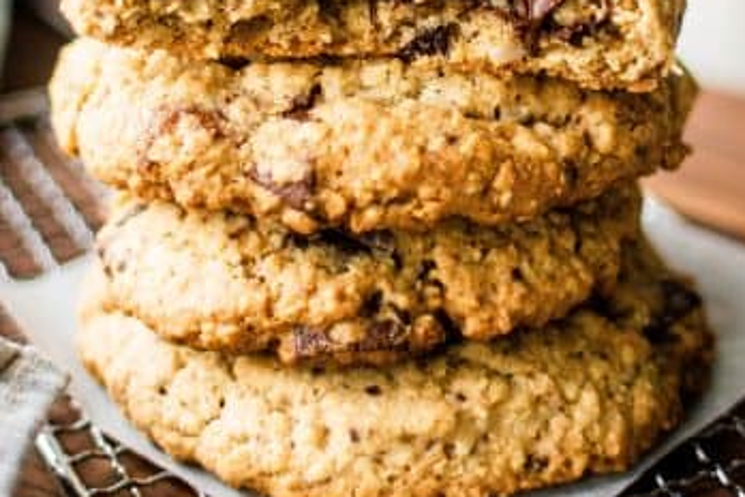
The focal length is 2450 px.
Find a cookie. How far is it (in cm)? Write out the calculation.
Pixel: (358, 136)
Endpoints: (56, 123), (686, 148)
Apparent span = √((686 - 56)² + (148 - 123)²) = 630 px
True span ≈ 9.0 cm
Distance = focal length · true span / apparent span = 2450 · 9.0 / 630 = 35.0 cm
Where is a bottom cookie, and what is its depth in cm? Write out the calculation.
Pixel: (422, 403)
Endpoints: (131, 420), (705, 378)
Apparent span = √((705 - 131)² + (420 - 378)²) = 576 px
True span ≈ 8.5 cm
Distance = focal length · true span / apparent span = 2450 · 8.5 / 576 = 36.2 cm
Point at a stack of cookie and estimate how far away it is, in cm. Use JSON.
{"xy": [379, 183], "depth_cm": 34.2}
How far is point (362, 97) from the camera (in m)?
0.35
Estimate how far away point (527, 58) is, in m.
0.35
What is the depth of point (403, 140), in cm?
34.3
